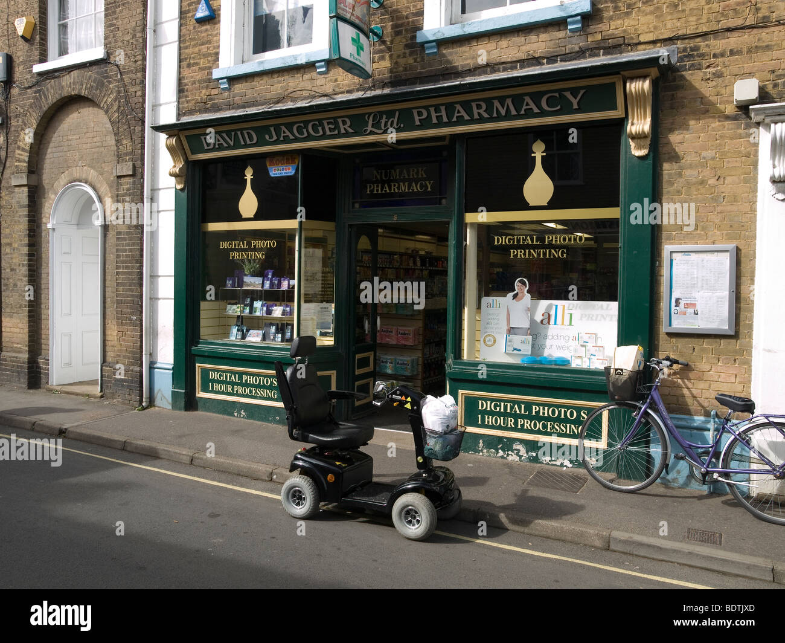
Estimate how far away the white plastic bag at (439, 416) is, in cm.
522.7
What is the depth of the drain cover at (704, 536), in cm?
531.2
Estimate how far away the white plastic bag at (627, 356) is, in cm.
636.3
